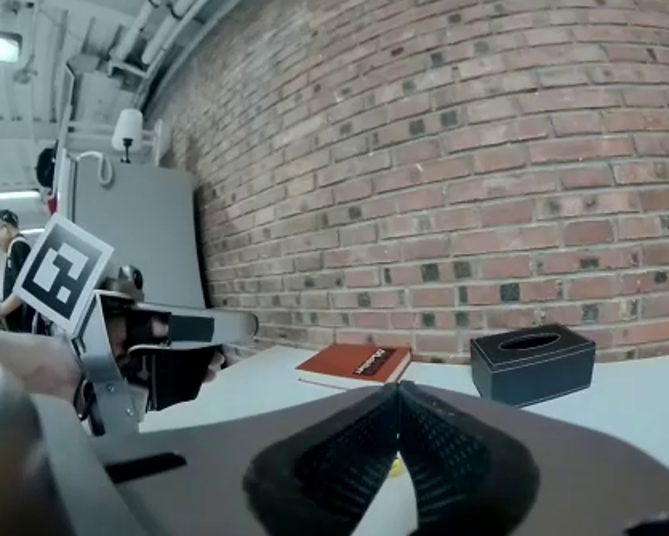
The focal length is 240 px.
The nearer to the camera, of the point at (396, 317) and the point at (503, 114), is the point at (503, 114).
Measured from the camera, the point at (503, 300) is 42.6cm away.
The estimated depth of the point at (551, 143) from the camera is 32.0cm.
In this image, the depth of the point at (525, 183) is roughly 36.7cm.
The Euclidean distance from the point at (503, 300) to the point at (551, 143) measures 35.2cm.
